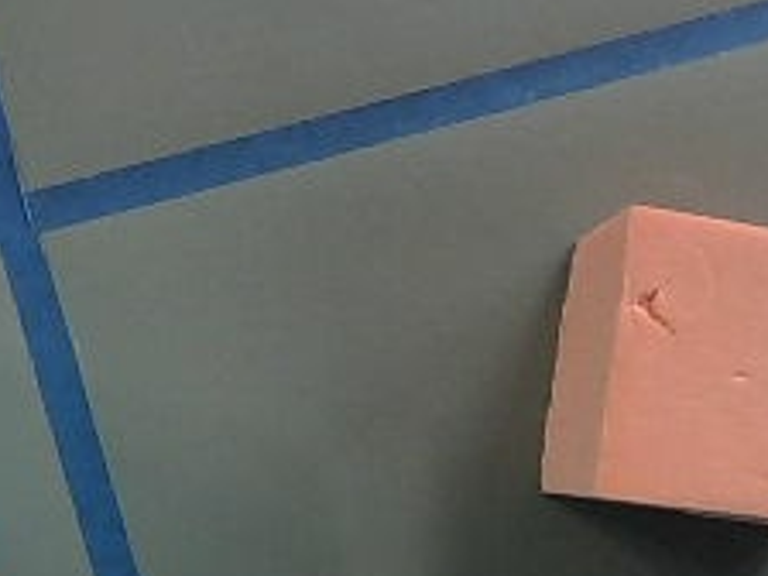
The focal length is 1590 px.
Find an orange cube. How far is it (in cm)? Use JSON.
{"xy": [732, 354], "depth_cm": 32.9}
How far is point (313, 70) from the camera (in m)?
0.377
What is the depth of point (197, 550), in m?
0.371
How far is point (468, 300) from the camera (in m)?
0.381
